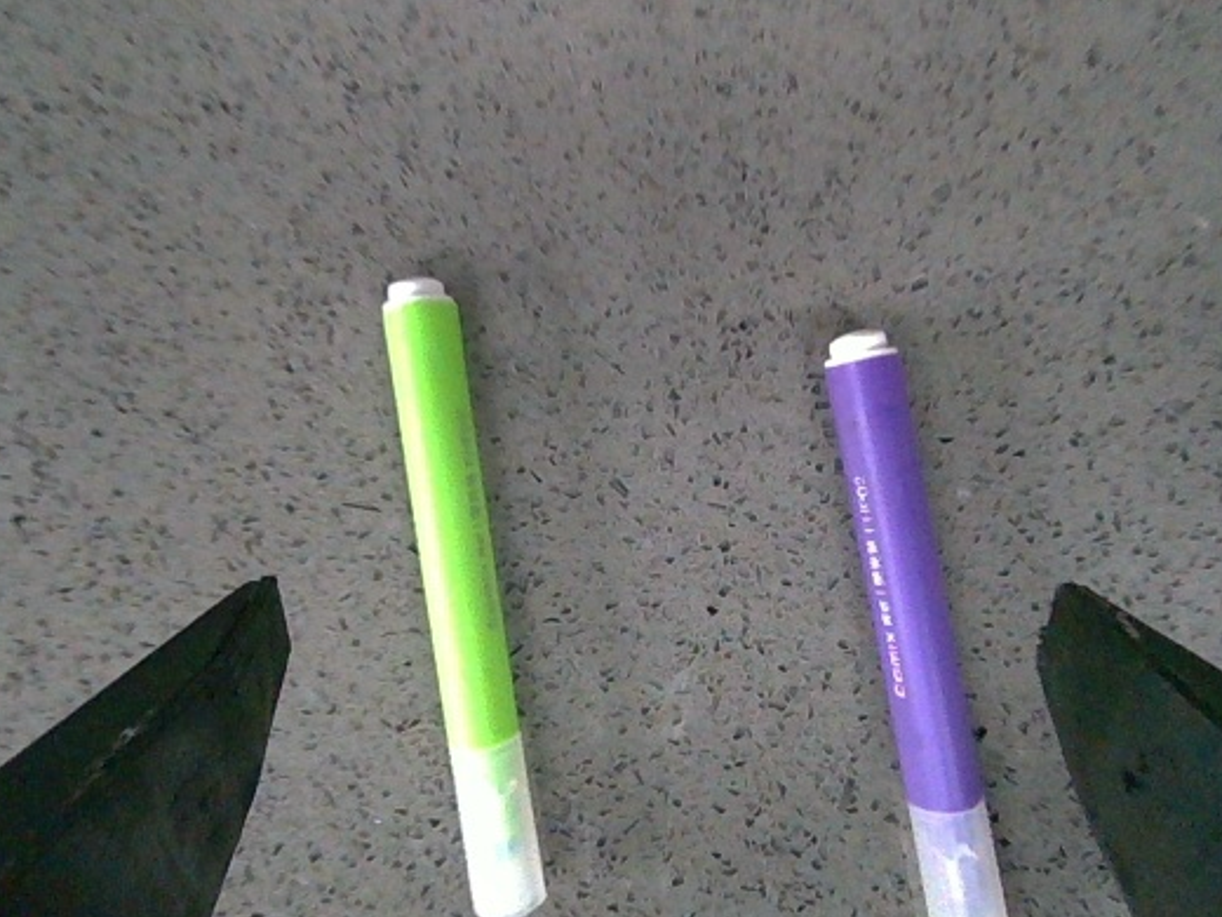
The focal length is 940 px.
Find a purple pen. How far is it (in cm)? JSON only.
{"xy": [865, 375], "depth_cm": 18.7}
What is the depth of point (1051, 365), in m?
0.194
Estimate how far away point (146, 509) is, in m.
0.204
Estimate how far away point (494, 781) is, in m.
0.186
